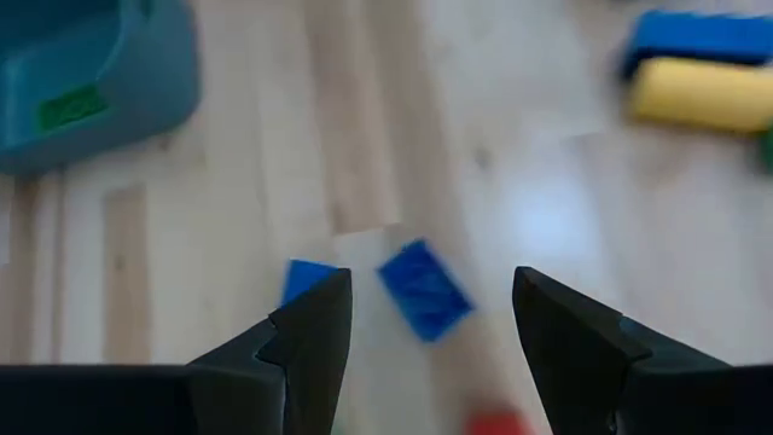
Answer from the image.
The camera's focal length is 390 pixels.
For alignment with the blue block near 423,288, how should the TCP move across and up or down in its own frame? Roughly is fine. Right: 1 cm / down: 5 cm
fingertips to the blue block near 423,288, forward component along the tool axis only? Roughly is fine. About 9 cm
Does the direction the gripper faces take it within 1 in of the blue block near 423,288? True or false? False
